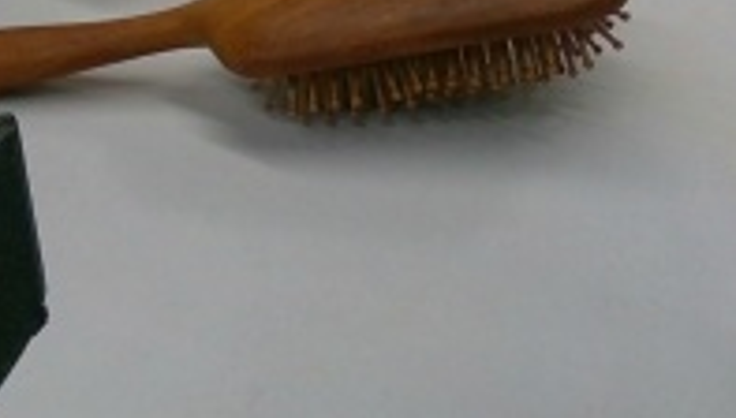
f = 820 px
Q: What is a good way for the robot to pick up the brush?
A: Grip it gently around its smooth handle and keep clear of the bristles.
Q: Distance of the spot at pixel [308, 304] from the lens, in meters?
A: 0.198
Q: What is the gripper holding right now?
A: Nothing that can be seen.
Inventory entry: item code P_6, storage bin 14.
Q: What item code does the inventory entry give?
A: P_6
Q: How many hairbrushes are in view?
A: There is one hairbrush in view.
